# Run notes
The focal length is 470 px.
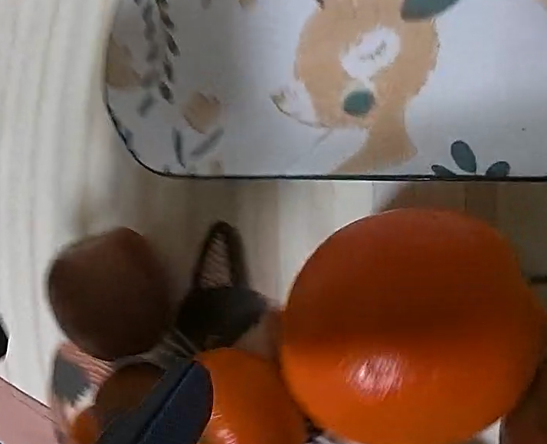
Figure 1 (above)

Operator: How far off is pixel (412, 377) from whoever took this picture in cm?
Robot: I'd say 12.4 cm.
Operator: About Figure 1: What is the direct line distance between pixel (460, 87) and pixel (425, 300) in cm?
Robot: 8.9 cm or so.
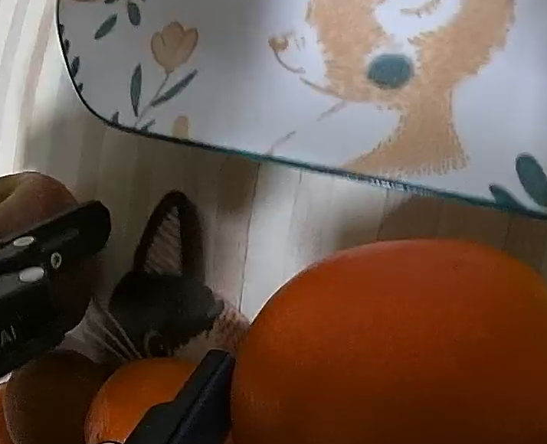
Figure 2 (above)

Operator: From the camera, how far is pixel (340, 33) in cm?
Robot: That's 13.4 cm.
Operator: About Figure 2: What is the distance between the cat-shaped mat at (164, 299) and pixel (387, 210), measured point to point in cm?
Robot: Straight line: 9.5 cm.
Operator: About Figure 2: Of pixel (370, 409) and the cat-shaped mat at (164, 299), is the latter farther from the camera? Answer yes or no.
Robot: Yes.
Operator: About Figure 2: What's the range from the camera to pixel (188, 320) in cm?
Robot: Maybe 17.7 cm.
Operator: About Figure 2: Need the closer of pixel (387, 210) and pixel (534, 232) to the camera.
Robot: Pixel (534, 232) sits closer.
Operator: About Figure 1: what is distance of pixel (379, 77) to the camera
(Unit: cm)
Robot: Roughly 18.4 cm from the viewpoint.
